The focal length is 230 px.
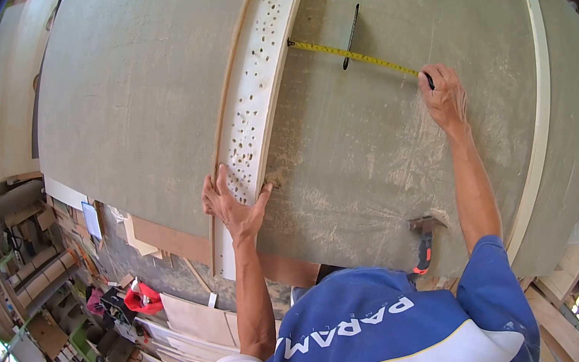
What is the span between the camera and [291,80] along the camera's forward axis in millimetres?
437

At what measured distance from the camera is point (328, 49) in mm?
396

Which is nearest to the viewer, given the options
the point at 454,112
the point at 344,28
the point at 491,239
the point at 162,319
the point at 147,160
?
the point at 491,239

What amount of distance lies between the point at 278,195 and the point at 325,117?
0.193m

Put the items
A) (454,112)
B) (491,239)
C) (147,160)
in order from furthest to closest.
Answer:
(147,160) > (454,112) > (491,239)

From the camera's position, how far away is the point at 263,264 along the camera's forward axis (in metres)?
0.566

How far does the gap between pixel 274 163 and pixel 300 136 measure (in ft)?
0.257

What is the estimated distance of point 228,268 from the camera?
1.810ft

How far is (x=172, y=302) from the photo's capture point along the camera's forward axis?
1662mm

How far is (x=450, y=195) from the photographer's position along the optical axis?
17.90 inches

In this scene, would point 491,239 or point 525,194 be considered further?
point 525,194

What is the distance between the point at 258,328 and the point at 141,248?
5.291ft

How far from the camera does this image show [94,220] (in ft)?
4.893

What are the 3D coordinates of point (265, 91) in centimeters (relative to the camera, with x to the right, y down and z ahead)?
(-4.8, -17.4, 43.3)

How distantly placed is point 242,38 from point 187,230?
18.82 inches

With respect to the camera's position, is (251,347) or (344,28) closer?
(251,347)

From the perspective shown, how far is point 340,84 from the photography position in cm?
42.8

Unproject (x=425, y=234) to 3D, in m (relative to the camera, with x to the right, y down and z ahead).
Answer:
(0.315, 0.125, 0.465)

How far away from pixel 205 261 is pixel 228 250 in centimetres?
11.0

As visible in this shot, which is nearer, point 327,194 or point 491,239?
point 491,239

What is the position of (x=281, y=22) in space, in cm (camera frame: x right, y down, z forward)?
(-2.4, -31.8, 39.1)

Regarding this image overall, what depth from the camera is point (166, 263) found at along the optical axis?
5.198 ft

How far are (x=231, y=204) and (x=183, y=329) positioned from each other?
7.232 feet
